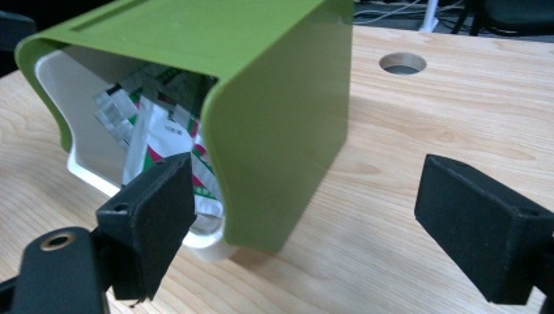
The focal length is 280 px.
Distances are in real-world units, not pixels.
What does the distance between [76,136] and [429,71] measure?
12.79 inches

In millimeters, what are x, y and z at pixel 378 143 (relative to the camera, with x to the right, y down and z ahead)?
(86, -12, 239)

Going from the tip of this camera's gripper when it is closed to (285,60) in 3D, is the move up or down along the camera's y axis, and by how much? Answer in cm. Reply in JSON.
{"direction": "up", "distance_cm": 4.9}

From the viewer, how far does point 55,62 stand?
6.28 inches

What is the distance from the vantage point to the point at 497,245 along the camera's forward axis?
65 millimetres

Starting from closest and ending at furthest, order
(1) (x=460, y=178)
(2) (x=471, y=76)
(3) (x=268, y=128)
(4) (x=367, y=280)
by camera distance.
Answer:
(1) (x=460, y=178)
(3) (x=268, y=128)
(4) (x=367, y=280)
(2) (x=471, y=76)

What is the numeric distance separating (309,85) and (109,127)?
13.7 centimetres

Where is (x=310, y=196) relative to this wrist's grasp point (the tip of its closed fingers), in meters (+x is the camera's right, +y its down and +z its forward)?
(0.016, 0.020, 0.092)

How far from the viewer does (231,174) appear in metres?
0.111

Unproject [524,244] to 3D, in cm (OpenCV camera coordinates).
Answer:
(5.4, 1.9, 6.1)

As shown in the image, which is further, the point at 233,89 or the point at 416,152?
the point at 416,152

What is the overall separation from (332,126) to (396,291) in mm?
110

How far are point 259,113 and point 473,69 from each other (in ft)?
0.937

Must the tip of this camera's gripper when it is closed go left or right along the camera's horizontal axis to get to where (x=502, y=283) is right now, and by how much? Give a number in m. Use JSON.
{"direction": "right", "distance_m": 0.043}

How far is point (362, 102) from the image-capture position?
0.918 feet

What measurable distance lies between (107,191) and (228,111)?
3.93 inches

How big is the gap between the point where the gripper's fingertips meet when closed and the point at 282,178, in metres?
0.042

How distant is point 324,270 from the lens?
17.3 centimetres

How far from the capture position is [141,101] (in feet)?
0.582

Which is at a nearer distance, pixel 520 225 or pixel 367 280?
pixel 520 225

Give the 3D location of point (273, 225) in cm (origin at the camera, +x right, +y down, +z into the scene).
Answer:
(-0.1, 3.8, 16.1)

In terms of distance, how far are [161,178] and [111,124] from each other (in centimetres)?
14.0

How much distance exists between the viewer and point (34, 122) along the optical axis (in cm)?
33.6

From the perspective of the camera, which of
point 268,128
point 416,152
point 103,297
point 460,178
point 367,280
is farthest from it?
point 416,152

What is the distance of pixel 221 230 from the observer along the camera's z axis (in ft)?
0.410

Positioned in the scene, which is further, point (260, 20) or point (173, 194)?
point (260, 20)

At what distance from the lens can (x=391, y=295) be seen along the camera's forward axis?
0.159 metres
